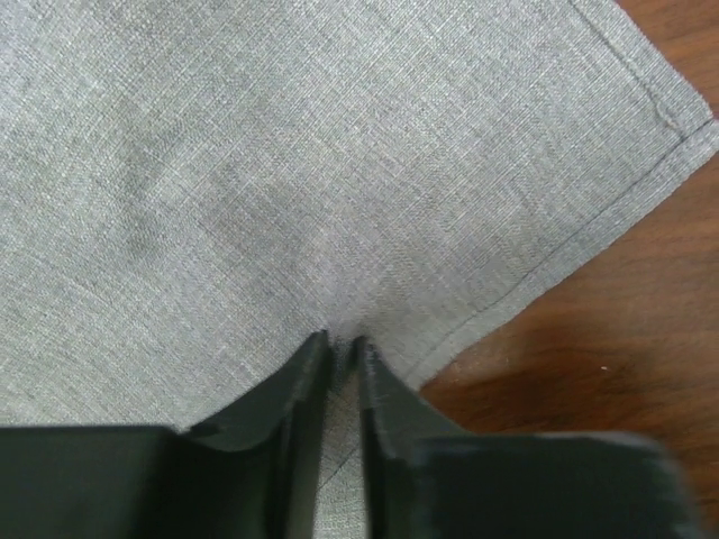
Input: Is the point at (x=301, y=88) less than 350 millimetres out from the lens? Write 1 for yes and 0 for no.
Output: 1
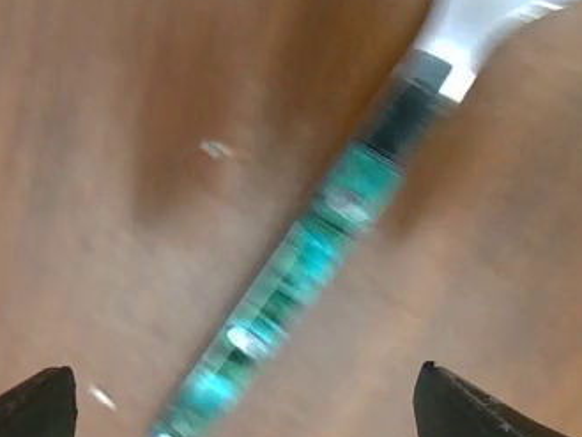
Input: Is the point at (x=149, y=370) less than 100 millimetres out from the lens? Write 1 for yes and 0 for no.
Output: 0
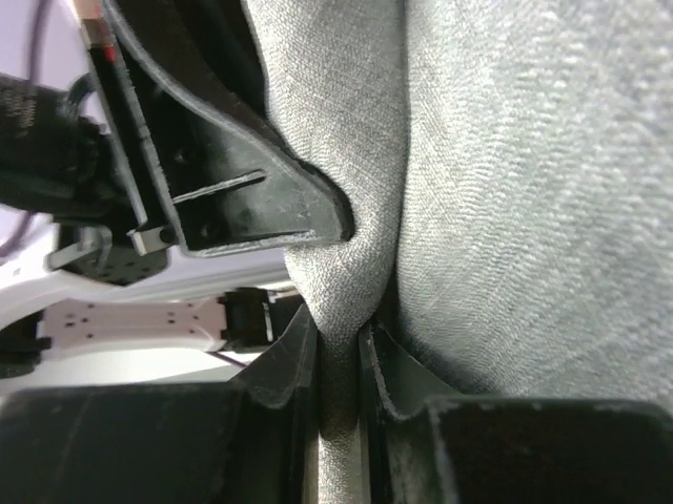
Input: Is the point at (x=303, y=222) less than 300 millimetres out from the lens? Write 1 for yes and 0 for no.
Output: 1
